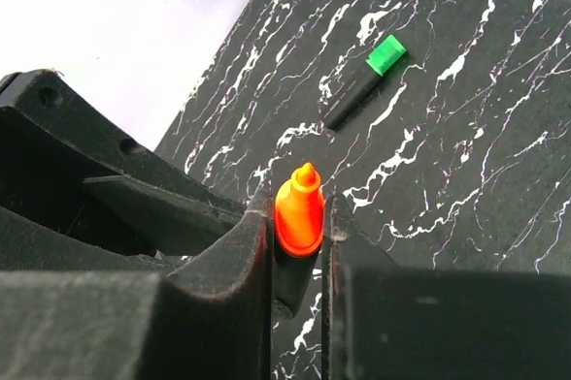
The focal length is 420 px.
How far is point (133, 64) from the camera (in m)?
0.608
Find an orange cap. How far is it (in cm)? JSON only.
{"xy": [300, 201], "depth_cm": 11.7}
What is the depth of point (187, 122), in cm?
61.4
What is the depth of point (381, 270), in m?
0.035
